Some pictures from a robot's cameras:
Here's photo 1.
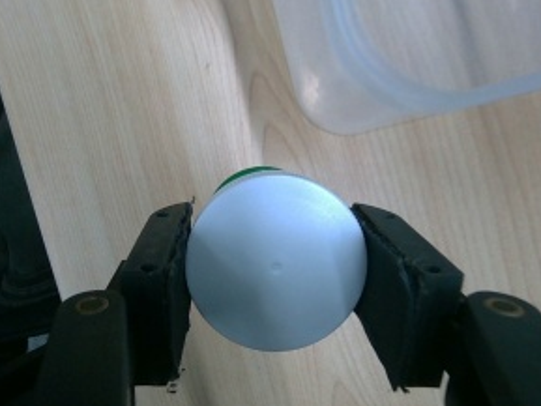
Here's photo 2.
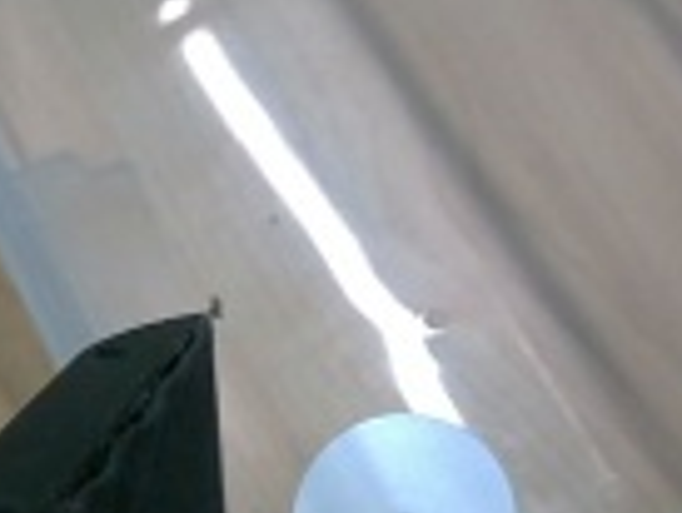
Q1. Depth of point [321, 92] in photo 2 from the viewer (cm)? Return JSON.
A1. {"estimate_cm": 29.5}

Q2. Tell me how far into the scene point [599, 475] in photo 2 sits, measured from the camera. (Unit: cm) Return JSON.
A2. {"estimate_cm": 24.8}

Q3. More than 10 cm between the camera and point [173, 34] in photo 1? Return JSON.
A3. {"estimate": true}

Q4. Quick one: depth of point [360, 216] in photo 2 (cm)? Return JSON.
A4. {"estimate_cm": 27.8}

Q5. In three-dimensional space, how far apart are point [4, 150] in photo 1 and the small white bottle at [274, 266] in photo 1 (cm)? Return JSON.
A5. {"estimate_cm": 26.4}

